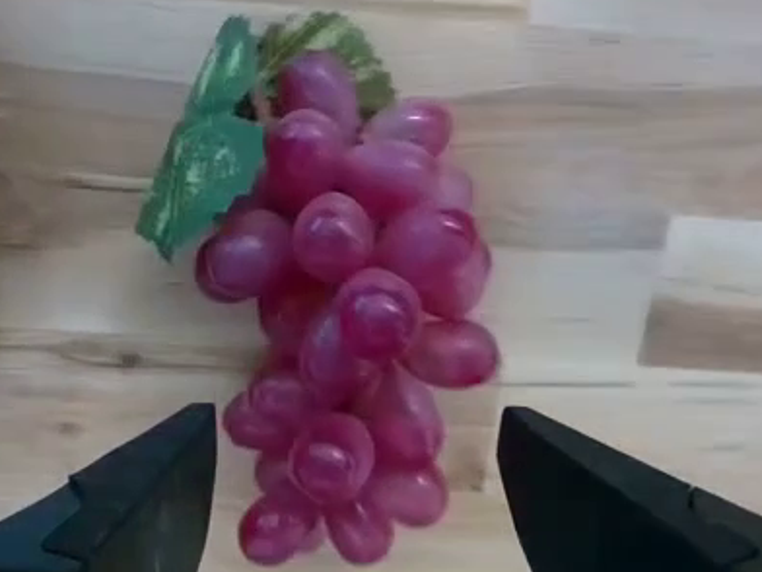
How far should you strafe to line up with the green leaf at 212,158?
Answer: 3.0 centimeters left
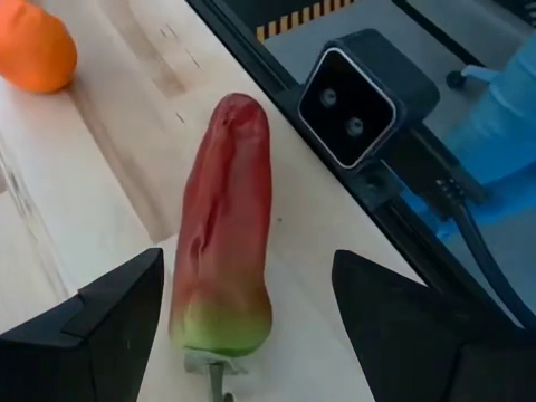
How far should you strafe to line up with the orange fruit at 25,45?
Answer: 9.9 centimeters left
